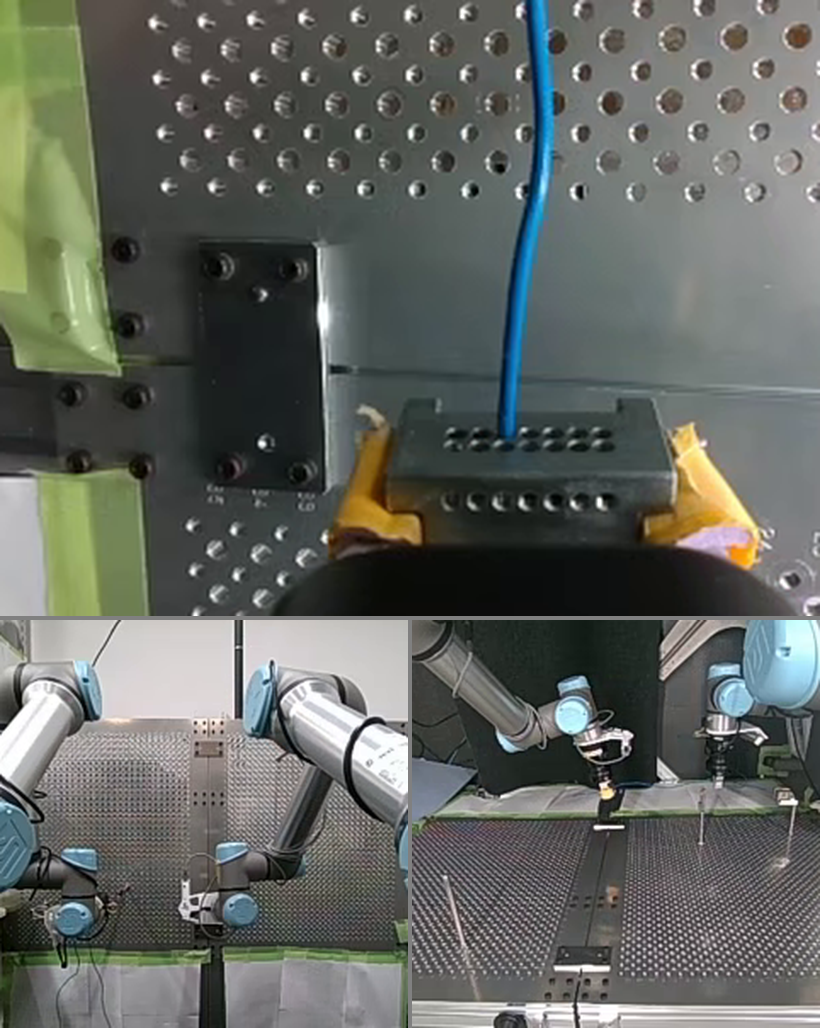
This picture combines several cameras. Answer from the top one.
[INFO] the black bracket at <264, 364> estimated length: 98 mm.
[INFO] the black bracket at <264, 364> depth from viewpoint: 318 mm.
